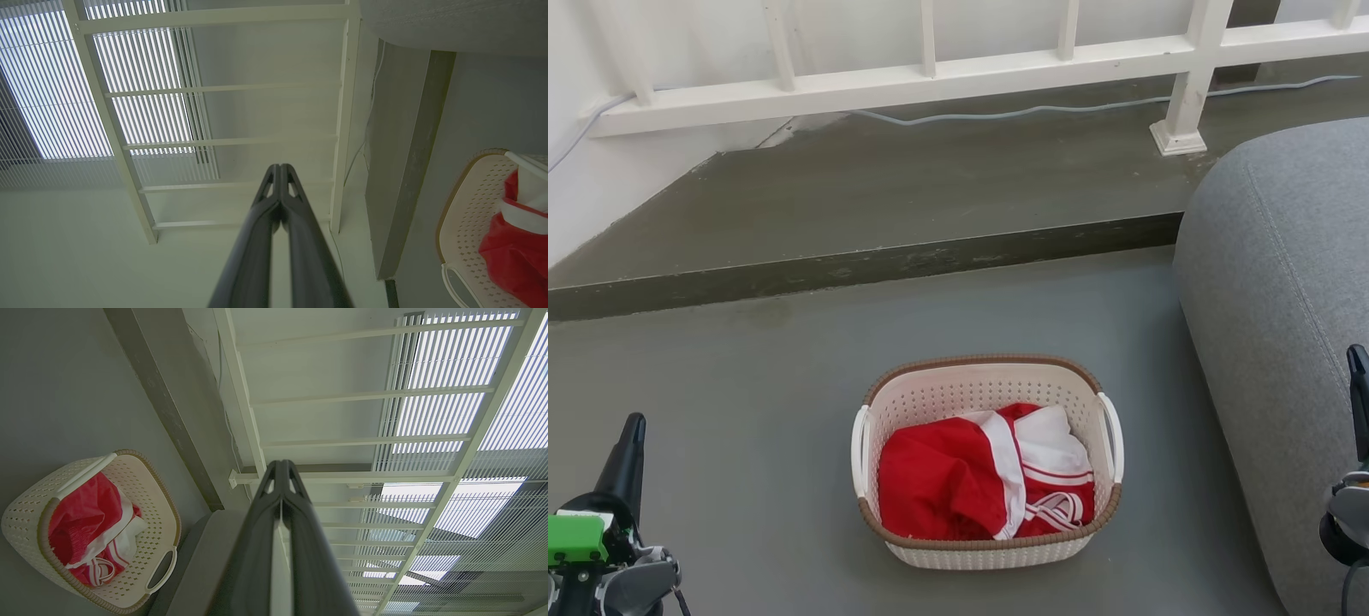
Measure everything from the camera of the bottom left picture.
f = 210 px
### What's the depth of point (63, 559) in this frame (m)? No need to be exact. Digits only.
0.34

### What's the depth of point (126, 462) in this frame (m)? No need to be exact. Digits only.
0.42

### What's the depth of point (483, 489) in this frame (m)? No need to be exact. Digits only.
1.11

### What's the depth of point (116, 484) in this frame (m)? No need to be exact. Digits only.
0.46

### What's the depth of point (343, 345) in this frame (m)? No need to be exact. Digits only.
0.84

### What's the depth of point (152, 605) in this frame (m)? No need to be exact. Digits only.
0.56

